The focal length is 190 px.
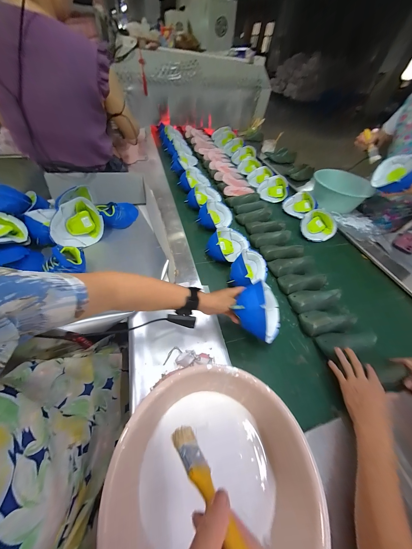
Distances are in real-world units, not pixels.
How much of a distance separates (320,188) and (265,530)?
52.94 inches

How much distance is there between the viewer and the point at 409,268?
33.13 inches

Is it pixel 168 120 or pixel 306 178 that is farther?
pixel 168 120

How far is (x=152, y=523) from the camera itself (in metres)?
0.324

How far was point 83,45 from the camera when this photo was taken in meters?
0.590

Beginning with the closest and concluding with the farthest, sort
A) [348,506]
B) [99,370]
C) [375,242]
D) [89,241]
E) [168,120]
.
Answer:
1. [348,506]
2. [99,370]
3. [89,241]
4. [375,242]
5. [168,120]

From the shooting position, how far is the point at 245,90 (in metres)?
1.602

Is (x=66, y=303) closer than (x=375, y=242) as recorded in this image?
Yes

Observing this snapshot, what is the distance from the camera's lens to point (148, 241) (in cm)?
73.6

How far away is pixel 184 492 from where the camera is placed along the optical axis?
0.356 metres

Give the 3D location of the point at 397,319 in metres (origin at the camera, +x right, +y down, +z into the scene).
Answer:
(0.694, 0.161, 0.696)

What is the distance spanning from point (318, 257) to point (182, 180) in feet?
2.670

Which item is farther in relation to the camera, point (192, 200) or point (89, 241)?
point (192, 200)

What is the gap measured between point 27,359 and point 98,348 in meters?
0.152

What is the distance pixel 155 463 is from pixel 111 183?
3.135ft

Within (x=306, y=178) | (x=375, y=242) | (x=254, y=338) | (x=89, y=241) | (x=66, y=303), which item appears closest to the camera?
(x=66, y=303)

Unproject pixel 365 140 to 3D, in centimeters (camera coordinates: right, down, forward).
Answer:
(78.8, -66.8, 93.4)

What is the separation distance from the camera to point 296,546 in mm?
271

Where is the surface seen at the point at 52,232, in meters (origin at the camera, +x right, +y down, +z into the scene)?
(-0.494, -0.136, 0.594)

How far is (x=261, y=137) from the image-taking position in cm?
185.5

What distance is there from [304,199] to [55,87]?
3.832ft

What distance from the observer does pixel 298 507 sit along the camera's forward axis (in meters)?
0.304

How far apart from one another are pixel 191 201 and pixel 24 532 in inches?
39.68
